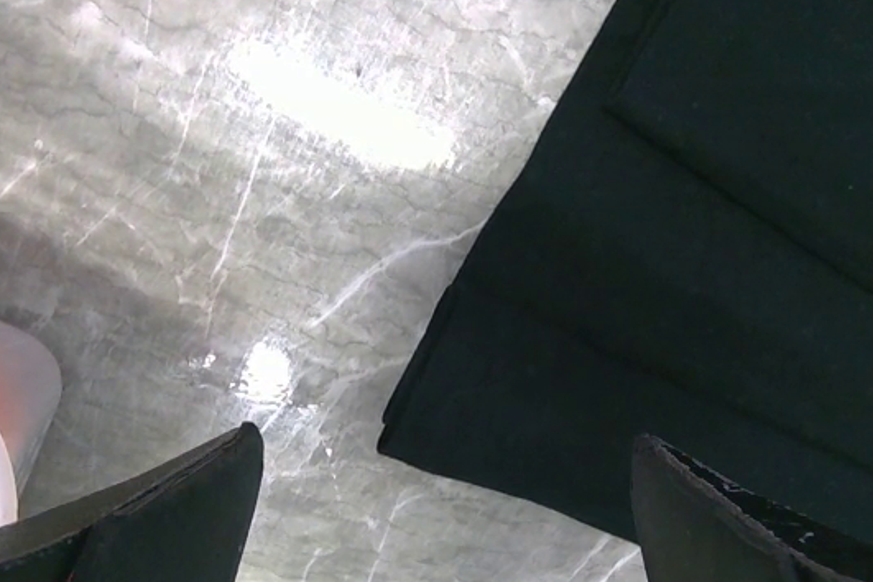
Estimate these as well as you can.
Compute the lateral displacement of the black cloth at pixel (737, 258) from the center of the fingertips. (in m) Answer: About 0.095 m right.
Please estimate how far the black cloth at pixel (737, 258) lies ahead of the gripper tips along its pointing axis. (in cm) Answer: 8.6 cm in the pointing direction.
